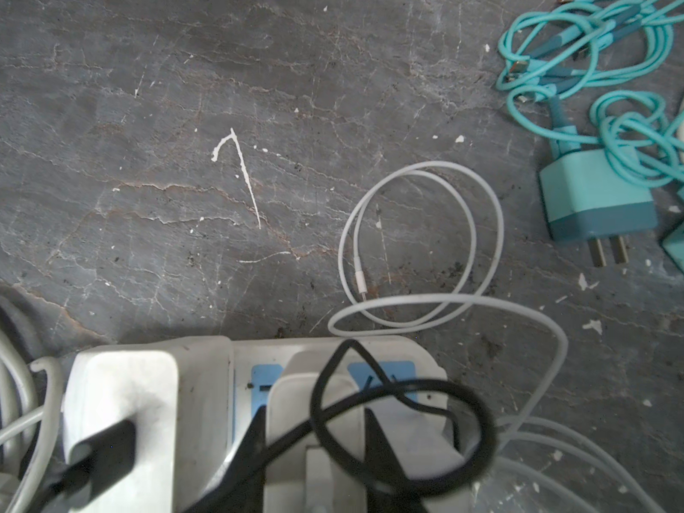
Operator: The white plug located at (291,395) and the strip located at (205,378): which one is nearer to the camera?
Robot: the white plug
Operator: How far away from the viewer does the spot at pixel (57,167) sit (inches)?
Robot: 7.1 inches
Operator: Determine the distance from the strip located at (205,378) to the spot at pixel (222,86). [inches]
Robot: 7.2 inches
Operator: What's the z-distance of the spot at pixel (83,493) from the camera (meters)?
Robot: 0.067 meters
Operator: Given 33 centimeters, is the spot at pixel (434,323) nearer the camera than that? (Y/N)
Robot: Y
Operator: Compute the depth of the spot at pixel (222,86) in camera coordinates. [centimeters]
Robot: 19.6 centimeters
